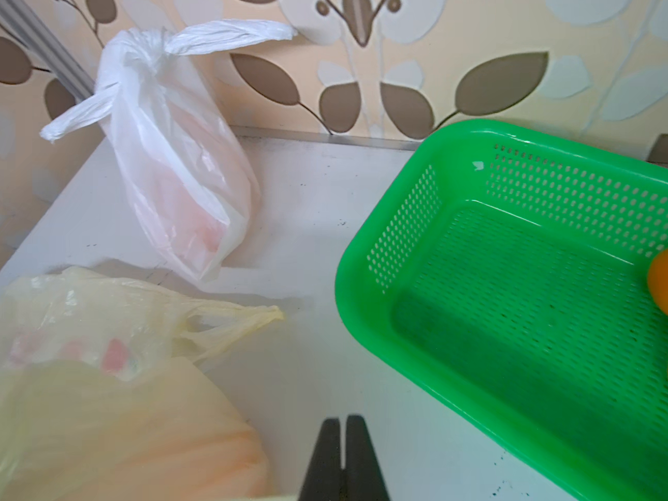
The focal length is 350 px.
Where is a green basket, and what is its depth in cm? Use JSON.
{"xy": [491, 288], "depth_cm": 38.7}
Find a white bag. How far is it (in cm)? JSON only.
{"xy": [190, 182], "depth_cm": 39.5}
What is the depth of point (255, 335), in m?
0.427
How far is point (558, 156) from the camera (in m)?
0.348
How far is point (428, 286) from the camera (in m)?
0.406
